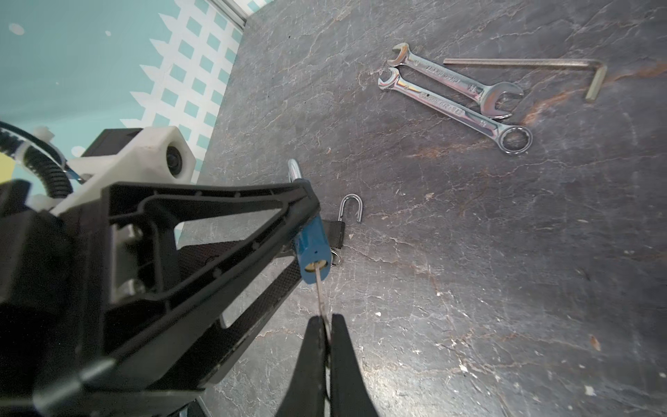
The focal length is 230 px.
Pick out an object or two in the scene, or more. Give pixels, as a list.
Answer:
- key (322, 303)

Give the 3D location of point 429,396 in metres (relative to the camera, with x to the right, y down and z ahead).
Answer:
(0.078, 0.142, 0.179)

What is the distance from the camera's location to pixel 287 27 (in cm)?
45.2

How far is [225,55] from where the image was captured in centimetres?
64.2

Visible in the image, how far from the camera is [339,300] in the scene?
0.246 meters

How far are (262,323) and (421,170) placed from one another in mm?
184

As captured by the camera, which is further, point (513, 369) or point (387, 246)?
point (387, 246)

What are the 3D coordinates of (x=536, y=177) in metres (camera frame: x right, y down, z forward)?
(0.153, -0.015, 0.170)

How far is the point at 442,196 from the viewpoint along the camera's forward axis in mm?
208

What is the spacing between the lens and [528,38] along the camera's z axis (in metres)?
0.194

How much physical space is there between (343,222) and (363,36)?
0.785 feet

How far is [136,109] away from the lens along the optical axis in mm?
515

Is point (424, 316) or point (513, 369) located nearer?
point (513, 369)

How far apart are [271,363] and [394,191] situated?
240 millimetres

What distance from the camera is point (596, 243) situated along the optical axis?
5.72 inches

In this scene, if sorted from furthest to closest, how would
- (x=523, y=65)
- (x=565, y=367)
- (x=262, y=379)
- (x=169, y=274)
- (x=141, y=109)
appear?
(x=141, y=109) > (x=262, y=379) > (x=523, y=65) > (x=565, y=367) > (x=169, y=274)

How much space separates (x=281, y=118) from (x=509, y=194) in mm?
329

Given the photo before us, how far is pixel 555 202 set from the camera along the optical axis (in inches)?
6.35
